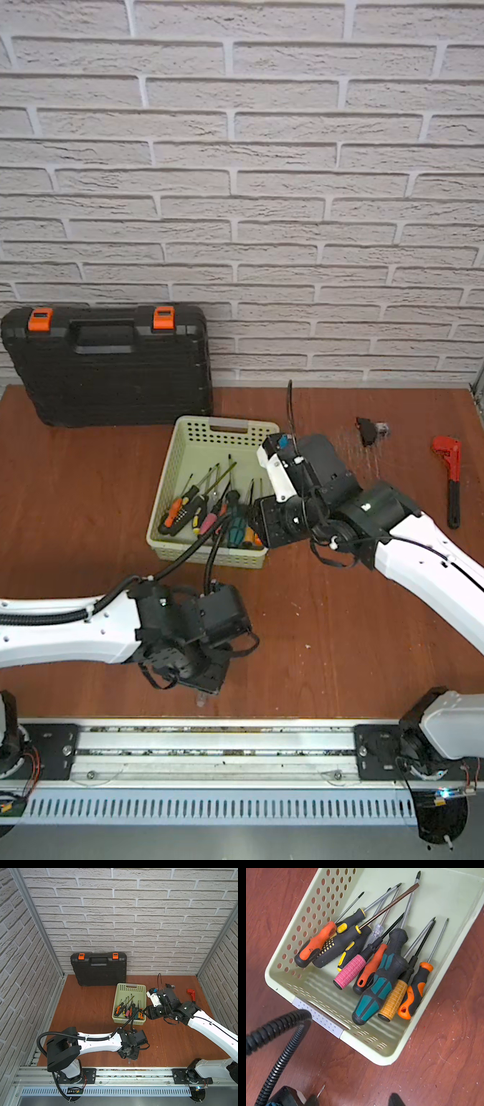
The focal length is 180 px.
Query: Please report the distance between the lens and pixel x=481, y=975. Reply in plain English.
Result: Approximately 26.3 centimeters.
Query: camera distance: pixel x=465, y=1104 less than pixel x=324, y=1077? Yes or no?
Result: Yes.
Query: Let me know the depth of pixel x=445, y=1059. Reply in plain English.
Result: Around 25.0 centimeters.
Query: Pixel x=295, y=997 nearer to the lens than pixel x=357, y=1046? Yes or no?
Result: No.
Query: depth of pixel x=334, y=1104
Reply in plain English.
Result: I'd estimate 27.3 centimeters.
